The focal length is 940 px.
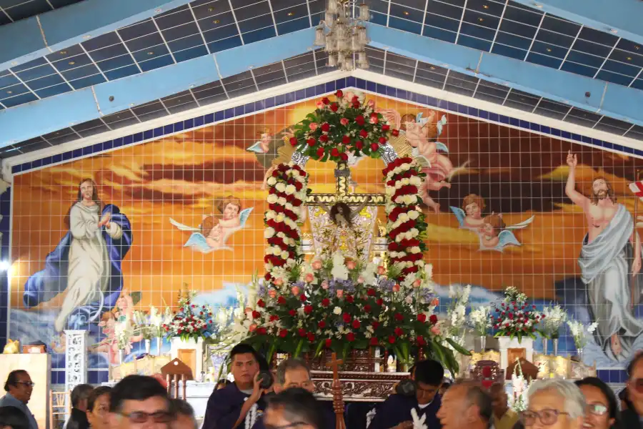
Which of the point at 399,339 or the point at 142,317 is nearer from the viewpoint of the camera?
the point at 399,339

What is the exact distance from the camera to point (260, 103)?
16469mm

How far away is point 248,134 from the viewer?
53.8ft

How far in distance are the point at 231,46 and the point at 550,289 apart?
21.8 ft

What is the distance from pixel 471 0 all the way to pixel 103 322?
801 cm

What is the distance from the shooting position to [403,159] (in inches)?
342

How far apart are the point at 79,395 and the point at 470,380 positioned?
2970 mm

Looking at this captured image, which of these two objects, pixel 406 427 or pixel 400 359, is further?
pixel 400 359

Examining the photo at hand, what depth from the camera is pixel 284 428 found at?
9.52ft

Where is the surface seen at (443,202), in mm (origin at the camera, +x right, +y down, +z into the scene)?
(2085, -202, 16031)

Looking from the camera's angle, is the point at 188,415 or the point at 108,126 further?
the point at 108,126

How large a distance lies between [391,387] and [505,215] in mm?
9980

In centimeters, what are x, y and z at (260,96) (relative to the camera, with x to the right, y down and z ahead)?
(-107, -208, 1644)

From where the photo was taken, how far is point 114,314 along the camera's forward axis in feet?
51.9

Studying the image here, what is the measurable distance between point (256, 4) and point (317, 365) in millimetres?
7548

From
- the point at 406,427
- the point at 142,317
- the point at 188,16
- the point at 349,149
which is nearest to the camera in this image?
the point at 406,427

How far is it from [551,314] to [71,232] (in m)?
8.23

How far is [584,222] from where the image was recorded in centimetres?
1592

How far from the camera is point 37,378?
12.9 m

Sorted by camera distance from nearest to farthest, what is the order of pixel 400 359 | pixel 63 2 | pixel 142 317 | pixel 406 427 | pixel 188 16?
pixel 406 427 < pixel 400 359 < pixel 63 2 < pixel 188 16 < pixel 142 317

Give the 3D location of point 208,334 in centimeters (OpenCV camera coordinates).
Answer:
(-176, 187, 1461)

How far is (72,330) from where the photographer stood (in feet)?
49.9

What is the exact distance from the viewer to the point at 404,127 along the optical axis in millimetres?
16375
